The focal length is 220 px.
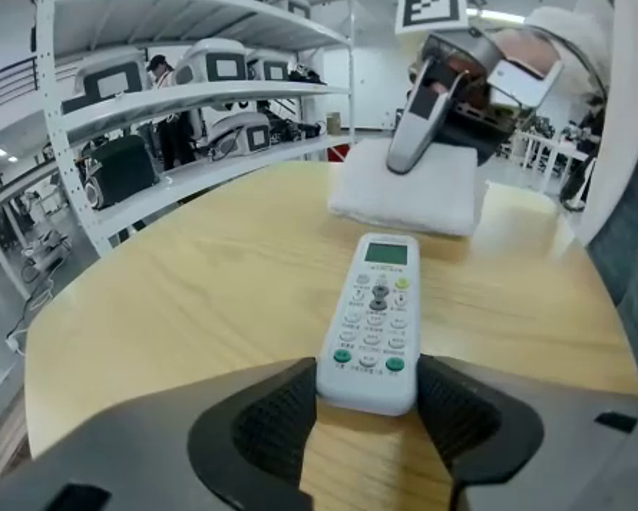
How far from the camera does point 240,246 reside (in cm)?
23.0

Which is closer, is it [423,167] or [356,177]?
[423,167]

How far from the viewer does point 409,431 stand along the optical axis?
0.256 ft

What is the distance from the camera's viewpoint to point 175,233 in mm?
284

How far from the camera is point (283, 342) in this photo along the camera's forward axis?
13.1 cm

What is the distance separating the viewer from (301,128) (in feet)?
5.46

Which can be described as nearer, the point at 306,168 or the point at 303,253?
the point at 303,253

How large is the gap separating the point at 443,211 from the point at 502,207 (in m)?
0.17

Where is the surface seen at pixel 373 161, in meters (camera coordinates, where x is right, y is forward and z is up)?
(0.050, 0.194, 0.091)

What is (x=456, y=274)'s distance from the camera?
0.15 metres

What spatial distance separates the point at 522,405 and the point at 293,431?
0.275 feet

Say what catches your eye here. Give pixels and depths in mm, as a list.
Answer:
- remote [372, 317]: 104 mm
- table [185, 277]: 201 mm

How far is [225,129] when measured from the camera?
1120 millimetres

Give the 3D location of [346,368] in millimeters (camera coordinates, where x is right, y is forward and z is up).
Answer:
(11, 92, -51)

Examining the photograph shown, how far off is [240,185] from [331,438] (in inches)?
16.50

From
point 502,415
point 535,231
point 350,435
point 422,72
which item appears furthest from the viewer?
point 535,231

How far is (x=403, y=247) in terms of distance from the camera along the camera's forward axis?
151mm

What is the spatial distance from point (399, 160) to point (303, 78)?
177.5cm
